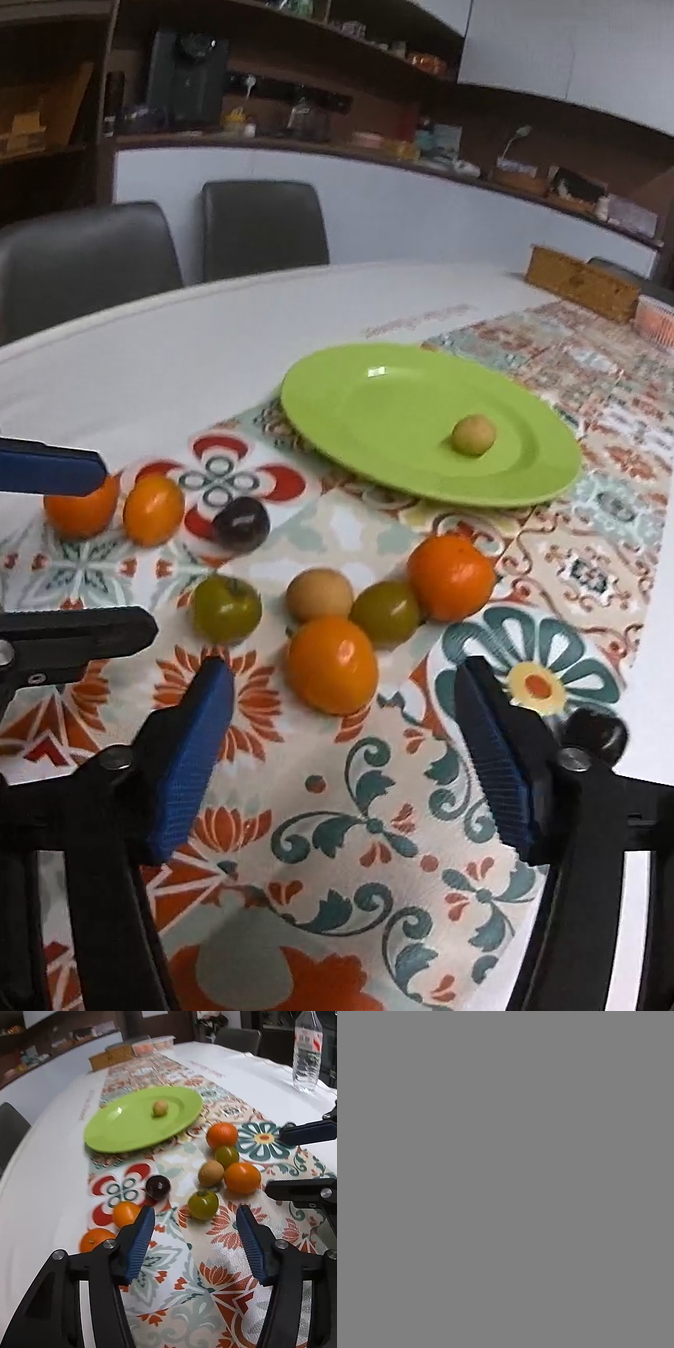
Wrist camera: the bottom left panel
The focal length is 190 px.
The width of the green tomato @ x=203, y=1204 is 2.8 centimeters.
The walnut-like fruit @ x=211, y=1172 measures 2.8 centimeters across.
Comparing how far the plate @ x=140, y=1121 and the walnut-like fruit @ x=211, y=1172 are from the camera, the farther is the plate.
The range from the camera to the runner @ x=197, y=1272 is 13.2 centimeters.
